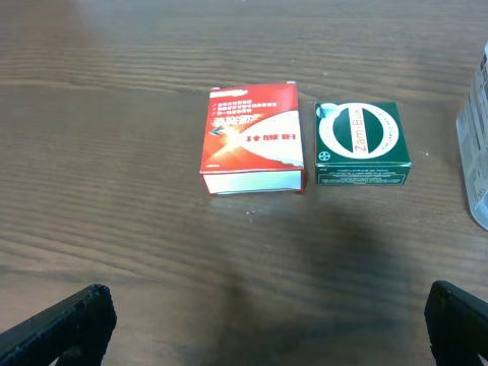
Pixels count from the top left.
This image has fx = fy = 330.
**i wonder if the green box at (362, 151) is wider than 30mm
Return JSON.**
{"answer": true}

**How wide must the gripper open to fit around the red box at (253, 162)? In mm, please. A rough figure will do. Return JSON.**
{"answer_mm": 70}

